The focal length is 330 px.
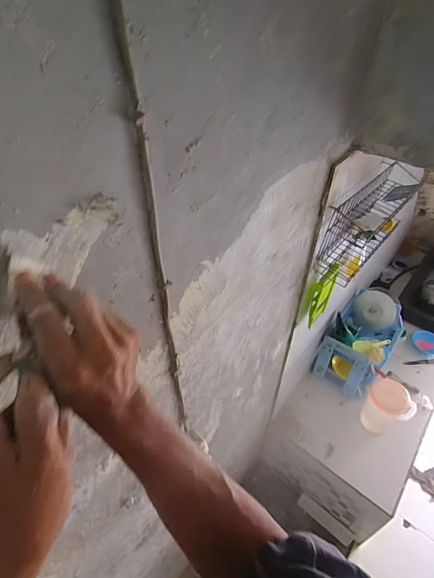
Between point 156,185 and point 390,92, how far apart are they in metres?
0.588

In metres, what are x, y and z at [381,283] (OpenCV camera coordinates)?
(1.022, -0.032, 2.036)

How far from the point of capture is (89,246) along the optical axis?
34.4 centimetres

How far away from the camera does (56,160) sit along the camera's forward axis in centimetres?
27.6

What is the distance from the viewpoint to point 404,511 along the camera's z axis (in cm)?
200.0

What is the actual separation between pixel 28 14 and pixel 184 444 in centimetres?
36.7

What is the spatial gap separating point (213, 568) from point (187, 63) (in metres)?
0.502

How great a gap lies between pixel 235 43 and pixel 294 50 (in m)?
0.122

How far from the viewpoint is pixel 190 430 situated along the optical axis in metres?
0.780

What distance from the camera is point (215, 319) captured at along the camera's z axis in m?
0.653

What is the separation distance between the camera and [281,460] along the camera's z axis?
173.6 centimetres

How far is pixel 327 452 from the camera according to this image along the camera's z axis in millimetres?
1574

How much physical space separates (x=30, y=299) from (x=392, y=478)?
175.7 centimetres

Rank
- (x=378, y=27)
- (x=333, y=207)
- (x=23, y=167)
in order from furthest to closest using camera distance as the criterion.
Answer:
1. (x=333, y=207)
2. (x=378, y=27)
3. (x=23, y=167)

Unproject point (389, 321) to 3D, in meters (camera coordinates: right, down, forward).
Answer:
(0.898, 0.169, 1.702)

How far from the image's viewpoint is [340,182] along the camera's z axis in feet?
2.595

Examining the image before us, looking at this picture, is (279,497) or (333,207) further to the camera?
(279,497)

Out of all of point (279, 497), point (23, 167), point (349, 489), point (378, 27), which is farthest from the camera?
point (279, 497)

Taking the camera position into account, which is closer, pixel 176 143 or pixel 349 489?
pixel 176 143

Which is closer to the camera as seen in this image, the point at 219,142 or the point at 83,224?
the point at 83,224

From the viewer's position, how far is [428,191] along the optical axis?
190.2cm

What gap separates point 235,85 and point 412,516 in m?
2.531

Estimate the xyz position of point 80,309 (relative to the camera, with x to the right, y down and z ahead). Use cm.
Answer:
(-10.9, 1.7, 27.2)
